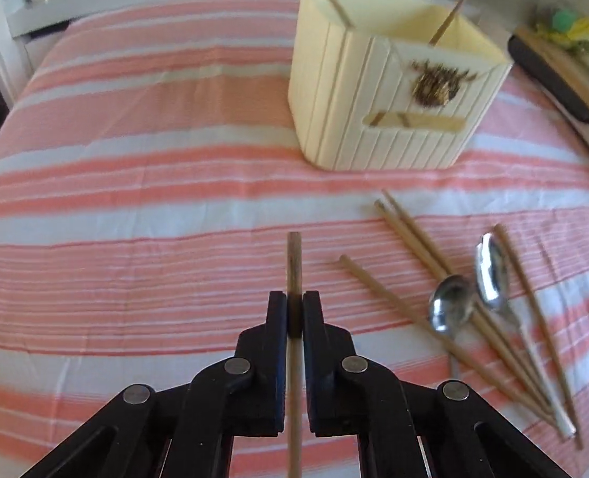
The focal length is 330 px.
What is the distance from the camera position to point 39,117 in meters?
0.259

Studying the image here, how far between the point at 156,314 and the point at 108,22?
19.40 inches

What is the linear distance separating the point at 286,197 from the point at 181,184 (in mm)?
81

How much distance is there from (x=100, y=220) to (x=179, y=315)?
0.098 metres

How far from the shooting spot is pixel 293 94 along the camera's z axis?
0.282 meters

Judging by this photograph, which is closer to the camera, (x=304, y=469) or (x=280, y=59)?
(x=304, y=469)

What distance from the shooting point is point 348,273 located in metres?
0.221

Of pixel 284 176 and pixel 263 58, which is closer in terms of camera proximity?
pixel 284 176

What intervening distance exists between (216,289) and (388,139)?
0.169m

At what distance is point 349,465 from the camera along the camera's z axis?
156 mm

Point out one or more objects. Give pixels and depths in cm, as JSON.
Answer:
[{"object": "cream ribbed utensil holder", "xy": [377, 101], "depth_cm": 20.6}, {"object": "striped tabletop", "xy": [134, 163], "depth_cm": 24.2}]

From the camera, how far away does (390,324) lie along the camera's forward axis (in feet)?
0.673

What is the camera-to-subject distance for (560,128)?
1.292ft

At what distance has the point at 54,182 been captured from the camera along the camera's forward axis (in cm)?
22.2

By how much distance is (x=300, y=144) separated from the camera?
0.272 metres

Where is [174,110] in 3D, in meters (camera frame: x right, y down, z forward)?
(-0.115, -0.121, 0.279)

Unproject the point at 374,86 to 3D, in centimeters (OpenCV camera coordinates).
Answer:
(5.3, -10.0, 19.4)

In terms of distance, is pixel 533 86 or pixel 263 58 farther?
pixel 533 86
